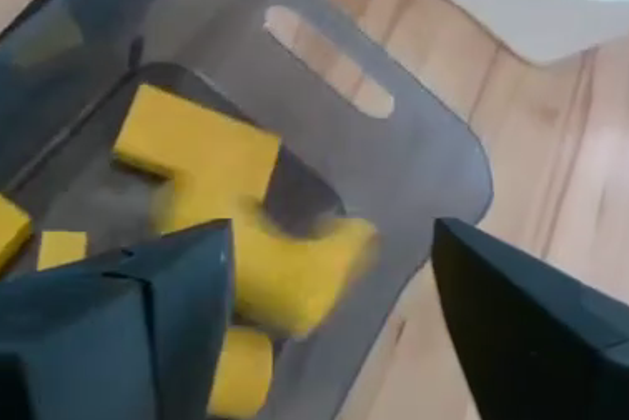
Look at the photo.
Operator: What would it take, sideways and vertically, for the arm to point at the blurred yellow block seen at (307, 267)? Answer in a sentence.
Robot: Getting the TCP in line with the blurred yellow block seen at (307, 267) takes 0.1 in left and 1.7 in down.
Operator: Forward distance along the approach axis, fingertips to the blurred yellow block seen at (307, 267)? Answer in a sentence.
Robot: The approach depth from the fingertips to the blurred yellow block seen at (307, 267) is about 2.4 in.
